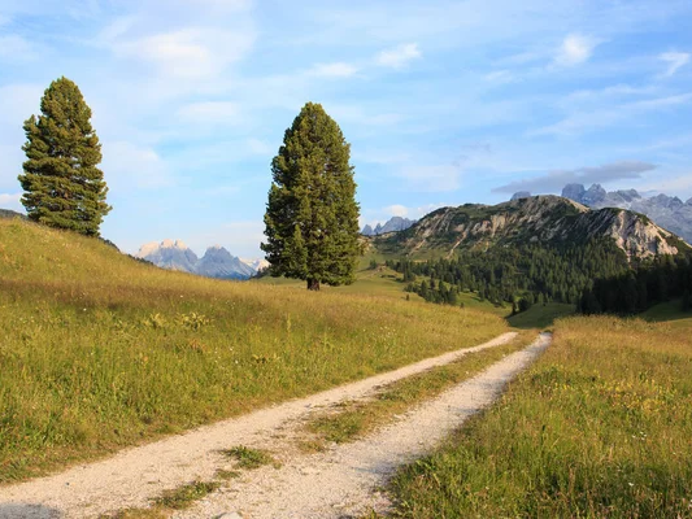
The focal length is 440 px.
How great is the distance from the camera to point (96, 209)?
40.3 meters

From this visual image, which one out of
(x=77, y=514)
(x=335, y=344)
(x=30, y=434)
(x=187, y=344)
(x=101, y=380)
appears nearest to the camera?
(x=77, y=514)

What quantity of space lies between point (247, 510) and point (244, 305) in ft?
46.0

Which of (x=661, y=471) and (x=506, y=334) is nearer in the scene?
(x=661, y=471)

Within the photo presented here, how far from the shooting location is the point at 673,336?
2820 centimetres

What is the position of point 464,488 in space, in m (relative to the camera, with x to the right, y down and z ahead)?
(1.45, 2.82, 5.40)

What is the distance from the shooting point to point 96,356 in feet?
35.2

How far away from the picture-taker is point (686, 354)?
18336 millimetres

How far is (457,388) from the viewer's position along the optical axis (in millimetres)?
12443

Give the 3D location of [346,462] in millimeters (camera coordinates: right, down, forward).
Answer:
(-3, 3195, 6875)

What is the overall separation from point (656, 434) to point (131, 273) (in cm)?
2837

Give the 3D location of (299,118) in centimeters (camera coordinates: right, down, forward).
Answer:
(-376, -1128, 3498)

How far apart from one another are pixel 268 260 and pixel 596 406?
27855mm

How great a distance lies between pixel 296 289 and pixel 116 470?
82.7ft

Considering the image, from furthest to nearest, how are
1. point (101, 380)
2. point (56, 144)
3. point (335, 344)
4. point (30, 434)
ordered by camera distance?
point (56, 144) → point (335, 344) → point (101, 380) → point (30, 434)

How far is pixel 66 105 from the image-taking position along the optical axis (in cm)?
3804

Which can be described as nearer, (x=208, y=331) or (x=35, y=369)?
(x=35, y=369)

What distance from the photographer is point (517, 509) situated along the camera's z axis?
5.17 metres

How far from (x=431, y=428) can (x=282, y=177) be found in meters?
28.6

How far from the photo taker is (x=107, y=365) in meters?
10.2

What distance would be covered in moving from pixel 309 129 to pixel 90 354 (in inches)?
1075

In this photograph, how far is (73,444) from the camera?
7.28 metres
